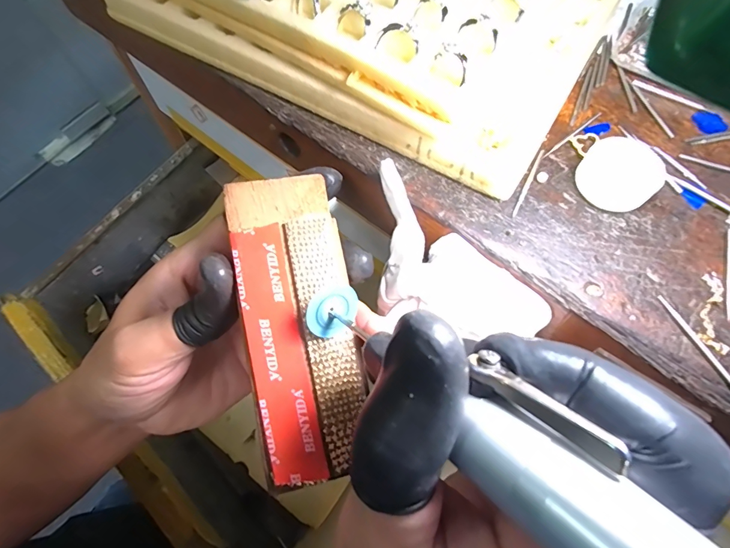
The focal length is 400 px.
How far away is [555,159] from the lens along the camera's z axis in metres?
0.194

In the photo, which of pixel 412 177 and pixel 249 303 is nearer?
pixel 249 303

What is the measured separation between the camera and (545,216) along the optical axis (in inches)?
7.13

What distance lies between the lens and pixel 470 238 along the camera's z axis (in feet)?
0.584

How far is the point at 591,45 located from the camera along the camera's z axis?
8.70 inches

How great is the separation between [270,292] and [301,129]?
94mm

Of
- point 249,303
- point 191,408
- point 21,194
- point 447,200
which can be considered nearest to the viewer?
point 249,303

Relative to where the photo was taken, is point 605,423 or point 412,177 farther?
point 412,177

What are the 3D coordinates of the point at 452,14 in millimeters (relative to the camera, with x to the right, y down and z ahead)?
(40, -118, 183)

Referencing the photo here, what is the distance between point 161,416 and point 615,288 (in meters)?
0.225

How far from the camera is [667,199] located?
0.600 ft

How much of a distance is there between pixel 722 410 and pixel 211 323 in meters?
0.202

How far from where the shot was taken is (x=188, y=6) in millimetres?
218

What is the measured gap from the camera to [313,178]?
0.188m

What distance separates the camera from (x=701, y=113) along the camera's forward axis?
20.2 cm

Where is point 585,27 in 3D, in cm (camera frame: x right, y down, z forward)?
(12.2, -13.6, 22.2)

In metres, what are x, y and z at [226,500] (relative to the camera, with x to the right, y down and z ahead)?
(-0.123, 0.200, 0.356)

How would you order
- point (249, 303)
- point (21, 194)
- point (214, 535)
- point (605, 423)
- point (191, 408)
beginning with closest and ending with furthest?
1. point (605, 423)
2. point (249, 303)
3. point (191, 408)
4. point (214, 535)
5. point (21, 194)

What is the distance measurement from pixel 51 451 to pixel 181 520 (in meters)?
0.114

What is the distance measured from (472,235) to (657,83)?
0.453 feet

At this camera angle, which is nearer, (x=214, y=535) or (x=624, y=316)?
(x=624, y=316)

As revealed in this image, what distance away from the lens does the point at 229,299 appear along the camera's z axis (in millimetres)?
163

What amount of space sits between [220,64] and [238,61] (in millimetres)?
14
